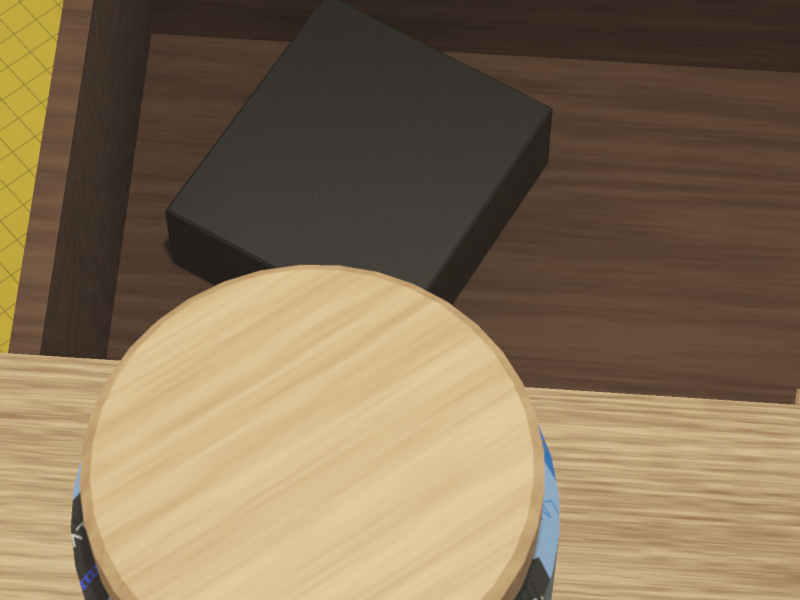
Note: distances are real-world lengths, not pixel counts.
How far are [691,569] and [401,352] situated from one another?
0.165m

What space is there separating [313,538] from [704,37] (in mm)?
407

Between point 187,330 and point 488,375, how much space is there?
0.176ft

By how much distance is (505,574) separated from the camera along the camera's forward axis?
1.519ft

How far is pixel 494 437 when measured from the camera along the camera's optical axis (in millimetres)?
474

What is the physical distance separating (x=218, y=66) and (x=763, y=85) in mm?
169

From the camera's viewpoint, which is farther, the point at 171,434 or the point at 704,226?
the point at 704,226

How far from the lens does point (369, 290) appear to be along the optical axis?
488 mm

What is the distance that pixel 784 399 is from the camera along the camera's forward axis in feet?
2.624

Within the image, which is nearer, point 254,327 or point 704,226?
point 254,327

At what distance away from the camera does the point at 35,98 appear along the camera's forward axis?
1030 millimetres

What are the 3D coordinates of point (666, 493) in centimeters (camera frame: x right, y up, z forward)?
(6.1, -4.5, 63.3)

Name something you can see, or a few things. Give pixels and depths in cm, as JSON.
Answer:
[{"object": "box", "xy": [362, 162], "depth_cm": 79.9}]

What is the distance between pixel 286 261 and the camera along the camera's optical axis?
78.4 centimetres

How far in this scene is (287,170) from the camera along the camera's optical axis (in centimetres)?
79.8

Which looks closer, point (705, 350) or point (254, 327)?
point (254, 327)

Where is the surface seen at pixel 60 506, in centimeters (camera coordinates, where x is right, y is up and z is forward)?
(-7.8, -4.7, 63.2)

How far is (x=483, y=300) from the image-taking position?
81.5 centimetres
